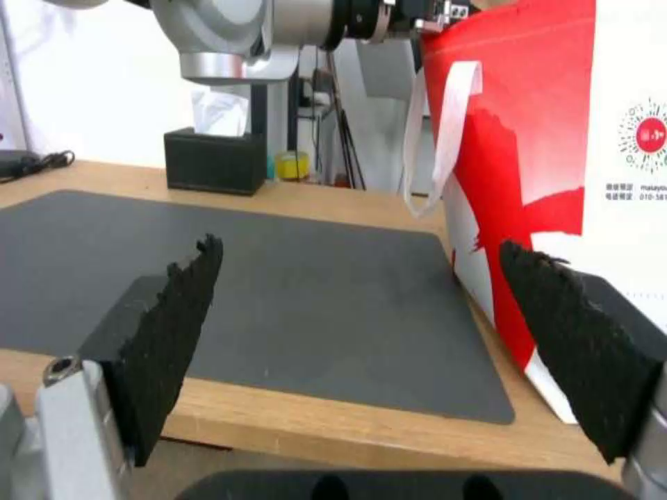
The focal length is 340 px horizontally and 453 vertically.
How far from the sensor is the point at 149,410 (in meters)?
0.08

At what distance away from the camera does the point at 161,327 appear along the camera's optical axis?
0.281ft

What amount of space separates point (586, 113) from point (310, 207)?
518 millimetres

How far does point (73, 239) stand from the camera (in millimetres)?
511

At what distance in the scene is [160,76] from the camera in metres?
0.84

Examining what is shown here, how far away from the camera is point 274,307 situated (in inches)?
15.99

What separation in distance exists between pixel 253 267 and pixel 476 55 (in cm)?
34.1

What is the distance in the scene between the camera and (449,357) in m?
0.35

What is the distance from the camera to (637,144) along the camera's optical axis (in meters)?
0.25

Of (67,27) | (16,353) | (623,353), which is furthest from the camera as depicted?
(67,27)

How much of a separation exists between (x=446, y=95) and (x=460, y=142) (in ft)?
0.13

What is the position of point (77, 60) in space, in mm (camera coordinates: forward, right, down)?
(845, -668, -376)

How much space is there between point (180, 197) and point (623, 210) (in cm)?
71.3

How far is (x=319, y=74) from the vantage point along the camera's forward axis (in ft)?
8.26

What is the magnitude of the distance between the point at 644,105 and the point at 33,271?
0.67 metres

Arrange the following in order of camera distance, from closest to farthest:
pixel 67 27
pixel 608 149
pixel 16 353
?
pixel 608 149
pixel 16 353
pixel 67 27

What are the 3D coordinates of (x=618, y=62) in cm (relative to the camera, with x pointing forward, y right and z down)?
(24.8, 21.5, -10.9)

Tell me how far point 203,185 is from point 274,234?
268mm

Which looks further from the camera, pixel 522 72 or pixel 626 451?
pixel 522 72

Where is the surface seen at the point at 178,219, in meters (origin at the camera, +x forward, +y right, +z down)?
(0.609, -0.287, -0.046)

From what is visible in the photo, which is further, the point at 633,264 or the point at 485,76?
the point at 485,76

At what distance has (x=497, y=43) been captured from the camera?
1.018 feet
